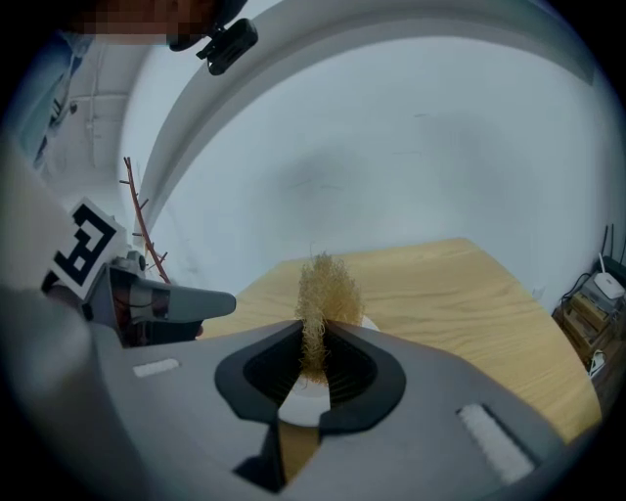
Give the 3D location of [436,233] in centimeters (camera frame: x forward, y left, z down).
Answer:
(31.2, -31.1, -3.9)

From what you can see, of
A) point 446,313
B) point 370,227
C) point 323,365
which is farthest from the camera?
point 370,227

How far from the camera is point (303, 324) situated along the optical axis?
9.4cm

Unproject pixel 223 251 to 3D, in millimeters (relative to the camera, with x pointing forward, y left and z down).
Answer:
(669, 452, 17)

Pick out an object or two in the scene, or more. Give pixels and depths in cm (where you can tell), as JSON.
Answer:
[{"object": "plate", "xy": [305, 396]}, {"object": "scrubber", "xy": [323, 298], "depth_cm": 10.5}]

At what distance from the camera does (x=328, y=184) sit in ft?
1.246

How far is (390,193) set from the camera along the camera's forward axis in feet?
1.081

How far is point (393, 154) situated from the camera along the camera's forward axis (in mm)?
294

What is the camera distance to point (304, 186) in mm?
405

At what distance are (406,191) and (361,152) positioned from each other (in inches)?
5.77

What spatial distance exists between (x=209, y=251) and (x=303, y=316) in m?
0.856

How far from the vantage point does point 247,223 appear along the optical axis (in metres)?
0.534

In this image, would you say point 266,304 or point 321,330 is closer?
point 321,330

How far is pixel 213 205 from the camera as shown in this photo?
1.902 ft

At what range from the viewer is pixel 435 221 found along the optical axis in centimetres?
30.5

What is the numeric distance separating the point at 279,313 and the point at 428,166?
45.9 cm

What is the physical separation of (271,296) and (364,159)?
399 millimetres

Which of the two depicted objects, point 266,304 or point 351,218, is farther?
point 351,218
